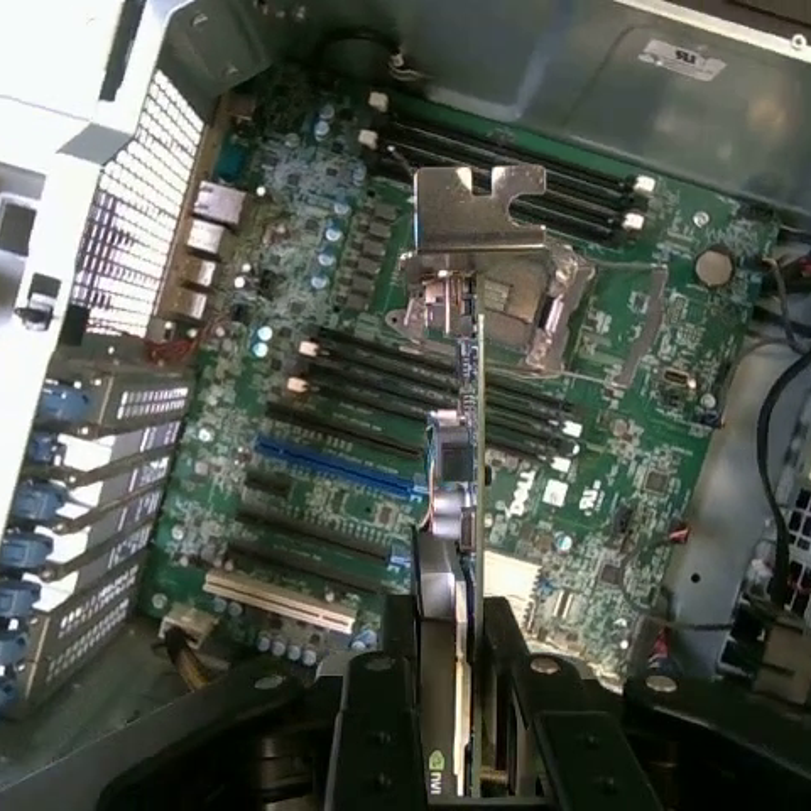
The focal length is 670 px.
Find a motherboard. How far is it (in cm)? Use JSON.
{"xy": [298, 497], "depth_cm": 37.5}
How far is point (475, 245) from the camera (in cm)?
13.7
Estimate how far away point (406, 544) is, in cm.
37.5
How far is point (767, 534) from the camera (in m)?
0.382
